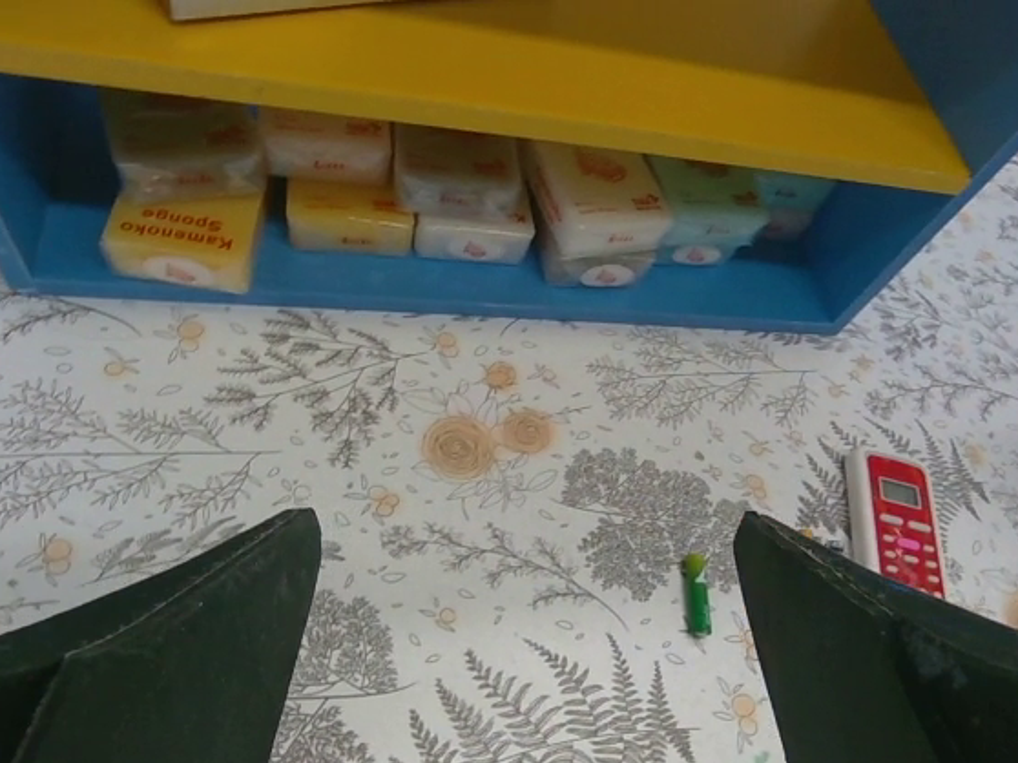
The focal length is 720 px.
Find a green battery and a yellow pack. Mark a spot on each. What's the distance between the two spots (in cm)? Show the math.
Green battery: at (695, 595), depth ~ 37.4 cm
Yellow pack: at (181, 232), depth ~ 36.3 cm
Difference across the image ~ 32.4 cm
Depth difference = 37.4 - 36.3 = 1.1 cm
Distance = sqrt(difference across the image**2 + depth difference**2) = sqrt(32.4**2 + 1.1**2) = 32.4 cm
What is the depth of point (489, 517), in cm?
37.4
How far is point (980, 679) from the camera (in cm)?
7.1
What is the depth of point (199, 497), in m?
0.34
